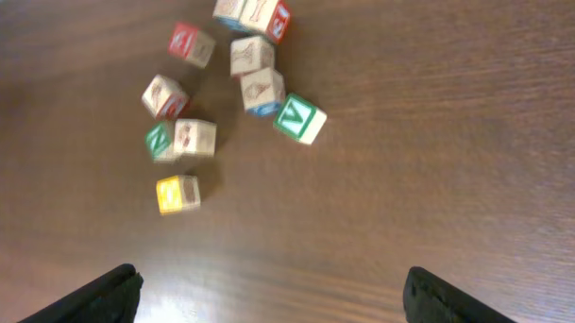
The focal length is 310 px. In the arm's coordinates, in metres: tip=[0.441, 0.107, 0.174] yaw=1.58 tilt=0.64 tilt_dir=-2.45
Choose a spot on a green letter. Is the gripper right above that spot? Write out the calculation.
Green letter: pixel (300, 119)
Where the gripper would land: (361, 220)
Gap right in the picture ≈ -0.043 m
Gap up in the picture ≈ 0.083 m
Picture right, in the arm's axes = (cos(yaw), sin(yaw)) = (cos(1.58), sin(1.58)) = (-0.009, 1.000)
Picture up, in the arm's axes = (-sin(yaw), cos(yaw)) = (-1.000, -0.009)
Move = gap right × picture right + gap up × picture up = -0.043 × (-0.009, 1.000) + 0.083 × (-1.000, -0.009) = (-0.083, -0.044) m
Target = tip + move = (0.441, 0.107) + (-0.083, -0.044) = (0.358, 0.063) m
Distance to move = √((-0.083)² + (-0.044)²) = 0.094 m
Lined up (within 0.02 m)? 0.094 ≥ 0.02, so no
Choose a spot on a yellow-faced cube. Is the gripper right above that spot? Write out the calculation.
Yellow-faced cube: pixel (177, 193)
Where the gripper would land: (361, 220)
Gap right in the picture ≈ -0.173 m
Gap up in the picture ≈ 0.020 m
Picture right, in the arm's axes = (cos(yaw), sin(yaw)) = (cos(1.58), sin(1.58)) = (-0.009, 1.000)
Picture up, in the arm's axes = (-sin(yaw), cos(yaw)) = (-1.000, -0.009)
Move = gap right × picture right + gap up × picture up = -0.173 × (-0.009, 1.000) + 0.020 × (-1.000, -0.009) = (-0.018, -0.173) m
Target = tip + move = (0.441, 0.107) + (-0.018, -0.173) = (0.423, -0.066) m
Distance to move = √((-0.018)² + (-0.173)²) = 0.174 m
Lined up (within 0.02 m)? 0.174 ≥ 0.02, so no
